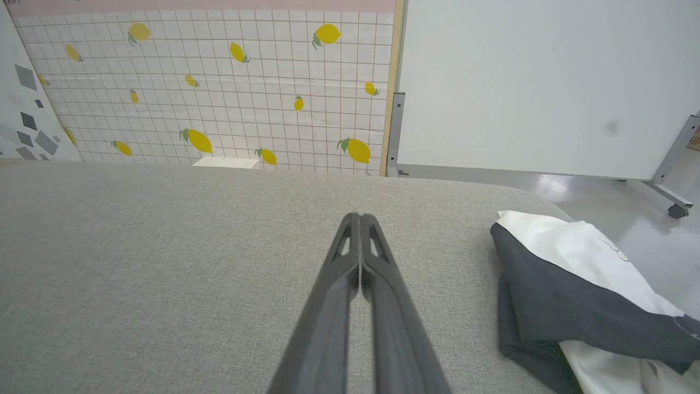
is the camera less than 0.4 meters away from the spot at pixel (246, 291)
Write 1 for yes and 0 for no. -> 1
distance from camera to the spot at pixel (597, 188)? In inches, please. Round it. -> I'd say 47 inches.
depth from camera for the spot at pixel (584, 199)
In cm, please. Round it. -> Approximately 113 centimeters.
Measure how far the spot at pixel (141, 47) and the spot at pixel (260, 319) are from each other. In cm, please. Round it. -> 104 centimeters or so.
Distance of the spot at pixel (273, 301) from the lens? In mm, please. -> Depth: 248 millimeters.
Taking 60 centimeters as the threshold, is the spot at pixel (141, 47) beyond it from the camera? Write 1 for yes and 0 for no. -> 1
